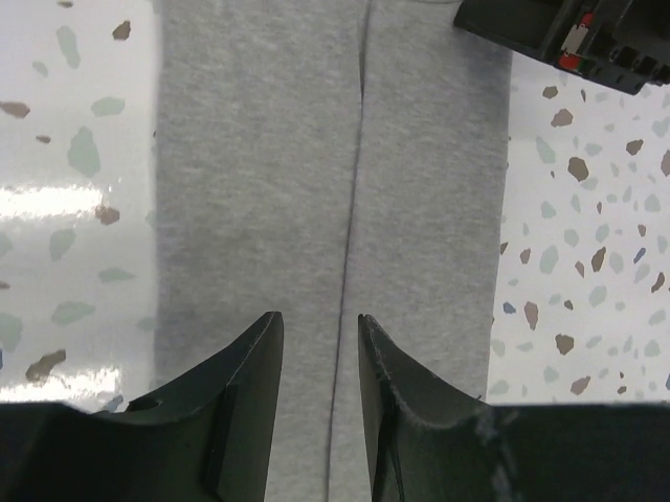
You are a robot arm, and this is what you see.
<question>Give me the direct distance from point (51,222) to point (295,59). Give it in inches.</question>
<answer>Straight line: 6 inches.</answer>
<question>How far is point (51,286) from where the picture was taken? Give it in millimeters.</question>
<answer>It's 183 millimeters away.</answer>
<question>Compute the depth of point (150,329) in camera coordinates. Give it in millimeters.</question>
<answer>198 millimeters.</answer>
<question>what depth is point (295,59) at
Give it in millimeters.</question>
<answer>About 215 millimeters from the camera.</answer>
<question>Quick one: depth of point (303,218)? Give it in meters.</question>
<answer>Roughly 0.22 meters.</answer>
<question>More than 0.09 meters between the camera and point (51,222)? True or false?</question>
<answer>true</answer>
